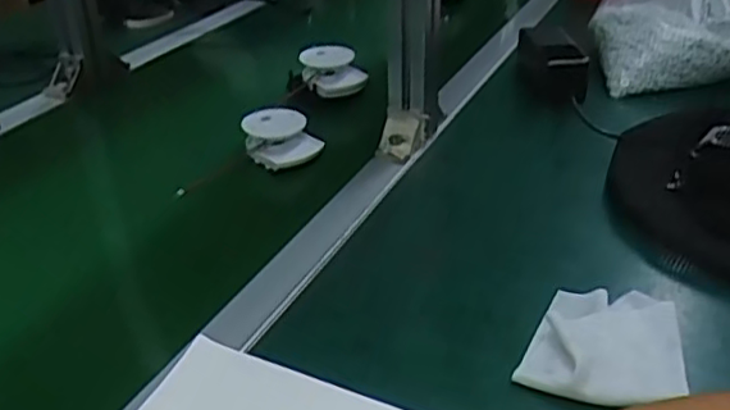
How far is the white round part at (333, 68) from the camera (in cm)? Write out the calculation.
Edges: (301, 75), (368, 75)
Physical size ≈ 8.1 cm
Size in pixels = 368 - 301 = 67 px
Focal length ≈ 750 px
Distance = focal length · physical size / size in pixels = 750 · 8.1 / 67 = 90.7 cm
